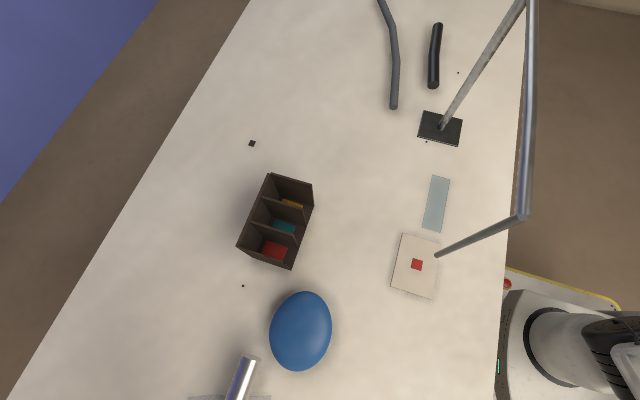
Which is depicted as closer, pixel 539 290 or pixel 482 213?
pixel 482 213

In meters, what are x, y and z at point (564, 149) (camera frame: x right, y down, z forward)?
(1.424, -0.294, 1.607)

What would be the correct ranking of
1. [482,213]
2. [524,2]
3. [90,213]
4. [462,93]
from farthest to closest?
[90,213]
[482,213]
[462,93]
[524,2]

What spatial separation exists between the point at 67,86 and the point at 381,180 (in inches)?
41.13

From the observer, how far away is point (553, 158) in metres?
1.588

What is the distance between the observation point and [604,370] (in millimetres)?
612

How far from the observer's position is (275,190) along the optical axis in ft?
2.315

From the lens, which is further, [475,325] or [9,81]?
[9,81]

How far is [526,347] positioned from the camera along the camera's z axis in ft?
2.640

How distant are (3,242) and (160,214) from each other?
1467 mm

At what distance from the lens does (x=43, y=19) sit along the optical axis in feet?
2.579

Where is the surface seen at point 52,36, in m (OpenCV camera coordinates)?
(-0.793, -0.484, 0.817)

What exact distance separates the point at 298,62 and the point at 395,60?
1.051 ft

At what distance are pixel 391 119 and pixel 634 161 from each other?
1.731 meters

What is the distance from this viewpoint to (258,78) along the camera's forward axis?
0.913 m

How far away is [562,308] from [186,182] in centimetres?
118.2

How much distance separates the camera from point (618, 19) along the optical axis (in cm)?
197.3

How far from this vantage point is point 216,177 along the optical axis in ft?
2.577

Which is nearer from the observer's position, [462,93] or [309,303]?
[309,303]

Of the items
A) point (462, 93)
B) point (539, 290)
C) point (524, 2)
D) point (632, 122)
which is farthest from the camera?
point (632, 122)

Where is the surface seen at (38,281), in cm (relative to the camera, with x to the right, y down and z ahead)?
(-142.7, 41.3, 139.9)

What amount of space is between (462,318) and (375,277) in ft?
0.708

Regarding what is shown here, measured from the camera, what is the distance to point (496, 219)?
2.377 ft
